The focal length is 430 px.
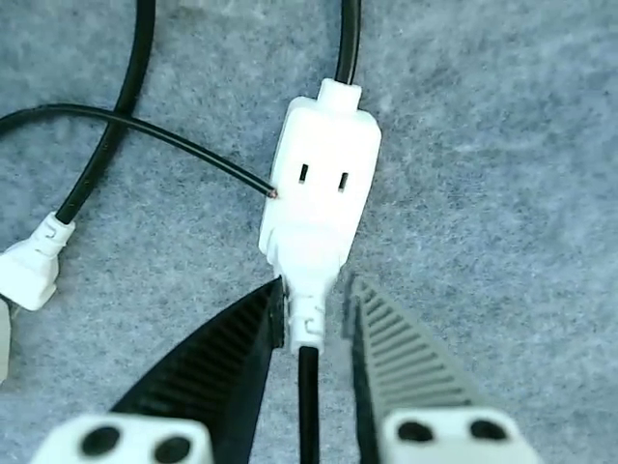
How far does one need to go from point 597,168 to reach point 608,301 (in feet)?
0.191

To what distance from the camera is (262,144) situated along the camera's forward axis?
5.75 inches

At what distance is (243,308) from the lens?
11.5 centimetres

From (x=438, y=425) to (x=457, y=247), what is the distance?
3.81 inches

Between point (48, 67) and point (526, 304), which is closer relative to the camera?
point (48, 67)

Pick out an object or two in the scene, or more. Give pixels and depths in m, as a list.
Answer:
- small white plug [34, 266]: 0.157 m

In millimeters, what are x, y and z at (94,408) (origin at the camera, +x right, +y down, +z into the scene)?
(-103, 84, 210)

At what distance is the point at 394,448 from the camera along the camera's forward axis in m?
0.072

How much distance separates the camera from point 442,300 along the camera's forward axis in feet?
0.570

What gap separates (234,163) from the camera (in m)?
0.149

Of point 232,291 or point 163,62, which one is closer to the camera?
point 163,62

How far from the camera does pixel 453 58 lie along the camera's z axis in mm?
132

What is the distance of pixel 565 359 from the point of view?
18.6 cm

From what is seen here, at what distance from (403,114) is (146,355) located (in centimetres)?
14.7

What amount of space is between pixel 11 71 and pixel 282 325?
11.7 centimetres

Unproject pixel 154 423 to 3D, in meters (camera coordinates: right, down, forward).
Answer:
(-0.027, 0.033, 0.075)

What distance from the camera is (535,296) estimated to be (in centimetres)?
17.1
